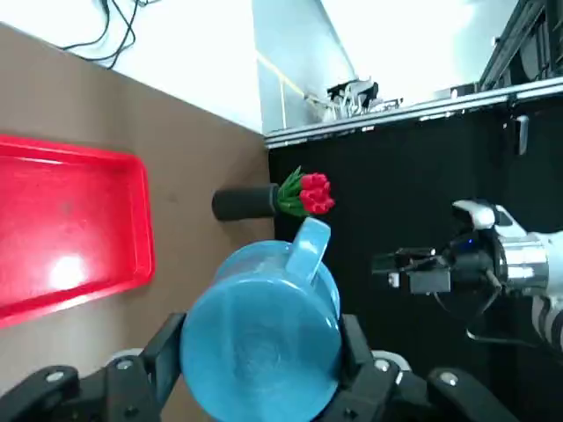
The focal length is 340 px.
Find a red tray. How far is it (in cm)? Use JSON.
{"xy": [76, 246], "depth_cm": 59.1}
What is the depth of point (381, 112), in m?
1.201
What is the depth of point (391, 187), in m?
1.200
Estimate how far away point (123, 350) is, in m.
0.660
